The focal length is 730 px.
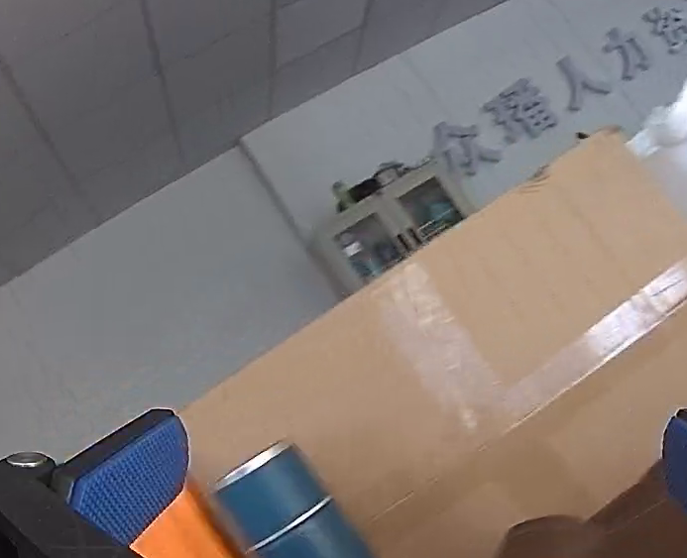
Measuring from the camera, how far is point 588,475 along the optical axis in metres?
0.483

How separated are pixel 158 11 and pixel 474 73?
89.55 inches

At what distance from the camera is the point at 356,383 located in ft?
1.677

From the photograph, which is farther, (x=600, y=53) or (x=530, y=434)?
(x=600, y=53)

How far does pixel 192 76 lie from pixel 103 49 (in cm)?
64.9

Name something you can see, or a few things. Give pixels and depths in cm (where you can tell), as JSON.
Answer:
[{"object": "cardboard box", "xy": [496, 352], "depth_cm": 50.2}, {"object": "brown garment", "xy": [652, 519]}]

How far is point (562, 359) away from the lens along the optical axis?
49.4 centimetres

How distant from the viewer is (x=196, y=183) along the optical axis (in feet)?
13.642

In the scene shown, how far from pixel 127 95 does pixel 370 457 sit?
2925mm

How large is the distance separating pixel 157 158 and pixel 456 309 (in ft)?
11.579

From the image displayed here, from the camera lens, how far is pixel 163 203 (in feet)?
13.548

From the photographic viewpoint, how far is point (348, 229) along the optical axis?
375.9 centimetres

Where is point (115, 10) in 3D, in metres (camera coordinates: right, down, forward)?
(-0.862, -0.975, 2.524)

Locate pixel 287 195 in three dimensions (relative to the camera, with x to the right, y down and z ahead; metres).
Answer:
(-0.312, -0.462, 4.114)

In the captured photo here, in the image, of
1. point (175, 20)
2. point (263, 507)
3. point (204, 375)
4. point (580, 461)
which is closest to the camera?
point (263, 507)

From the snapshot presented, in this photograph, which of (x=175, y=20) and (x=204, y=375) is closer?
(x=175, y=20)

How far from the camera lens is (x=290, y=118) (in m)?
4.215

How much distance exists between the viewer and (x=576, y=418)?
488 mm
